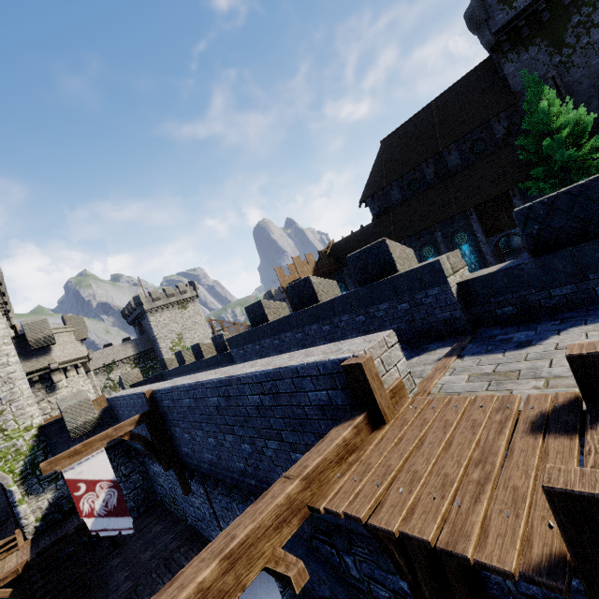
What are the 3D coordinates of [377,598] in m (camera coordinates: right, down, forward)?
(1.51, 5.76, 5.77)

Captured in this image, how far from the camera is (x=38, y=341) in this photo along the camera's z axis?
2016cm

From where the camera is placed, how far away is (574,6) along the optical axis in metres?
19.9

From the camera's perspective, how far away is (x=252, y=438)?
6496 mm

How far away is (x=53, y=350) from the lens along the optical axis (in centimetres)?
2112

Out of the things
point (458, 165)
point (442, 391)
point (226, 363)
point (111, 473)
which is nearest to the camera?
point (442, 391)

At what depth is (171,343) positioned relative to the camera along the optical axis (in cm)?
5312

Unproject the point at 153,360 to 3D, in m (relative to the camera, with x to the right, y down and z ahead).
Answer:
(-25.89, 10.91, 53.28)

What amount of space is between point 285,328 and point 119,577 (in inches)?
518

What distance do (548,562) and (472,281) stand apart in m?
5.58

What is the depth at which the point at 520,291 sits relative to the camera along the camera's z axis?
228 inches

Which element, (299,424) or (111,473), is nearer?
(299,424)

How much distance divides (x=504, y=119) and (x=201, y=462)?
101ft

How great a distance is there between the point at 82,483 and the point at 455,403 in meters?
10.8

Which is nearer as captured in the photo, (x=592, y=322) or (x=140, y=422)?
(x=592, y=322)

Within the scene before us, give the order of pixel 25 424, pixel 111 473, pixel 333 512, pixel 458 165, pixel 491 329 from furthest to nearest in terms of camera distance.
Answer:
pixel 458 165
pixel 25 424
pixel 111 473
pixel 491 329
pixel 333 512

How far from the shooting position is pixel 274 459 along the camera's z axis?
6.06 meters

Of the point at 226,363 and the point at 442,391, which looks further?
the point at 226,363

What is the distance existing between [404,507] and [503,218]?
2685 cm

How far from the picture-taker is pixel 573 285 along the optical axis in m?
5.25

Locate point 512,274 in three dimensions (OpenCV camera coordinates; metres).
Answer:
(4.13, -0.48, 5.80)

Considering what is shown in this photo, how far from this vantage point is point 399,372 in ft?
14.2

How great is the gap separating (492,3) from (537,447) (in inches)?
1290
